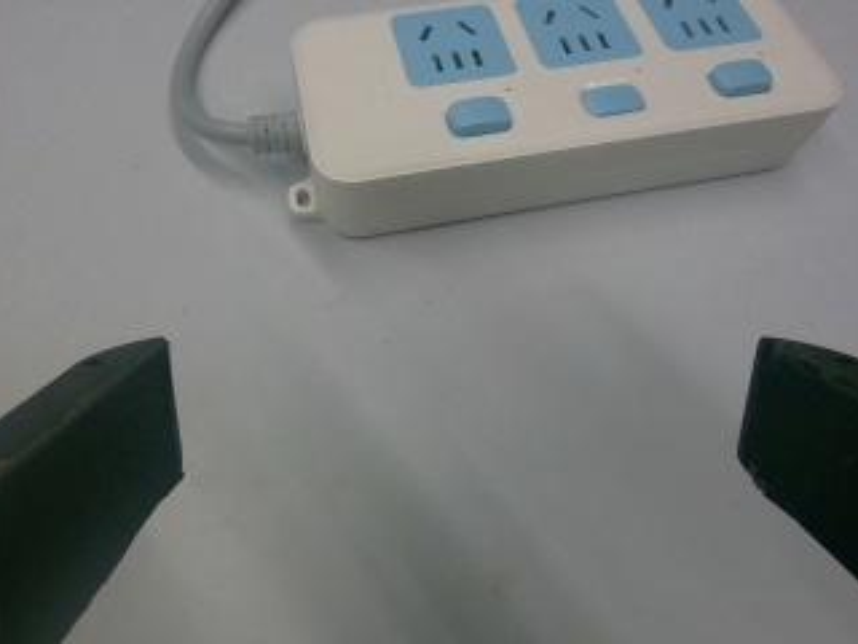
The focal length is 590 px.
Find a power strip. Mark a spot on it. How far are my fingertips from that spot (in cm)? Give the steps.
Where the fingertips would meet: pixel (452, 355), depth ~ 11.2 cm
Power strip: pixel (489, 108), depth ~ 17.0 cm
Forward = object depth - fingertip depth = 17.0 - 11.2 = 5.8 cm
Right of the fingertips ~ 1.5 cm
Down from the fingertips ~ -6.9 cm
Total distance = sqrt(forward**2 + right**2 + down**2) = sqrt(5.8**2 + 1.5**2 + (-6.9)**2) = 9.1 cm
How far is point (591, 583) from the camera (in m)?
0.14
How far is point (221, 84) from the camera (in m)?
0.22
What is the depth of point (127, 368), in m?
0.08
